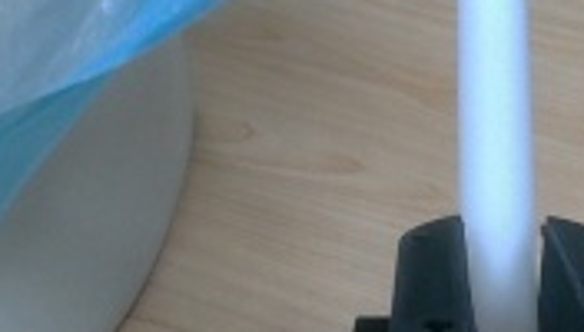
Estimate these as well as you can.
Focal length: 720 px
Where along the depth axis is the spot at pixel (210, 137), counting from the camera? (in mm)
320 millimetres

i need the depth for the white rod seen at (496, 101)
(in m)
0.102 metres

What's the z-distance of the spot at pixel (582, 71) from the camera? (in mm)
342 millimetres

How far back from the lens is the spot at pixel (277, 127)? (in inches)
12.7 inches

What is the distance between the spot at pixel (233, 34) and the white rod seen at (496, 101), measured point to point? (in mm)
275 millimetres

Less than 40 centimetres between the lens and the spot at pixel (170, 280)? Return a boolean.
True

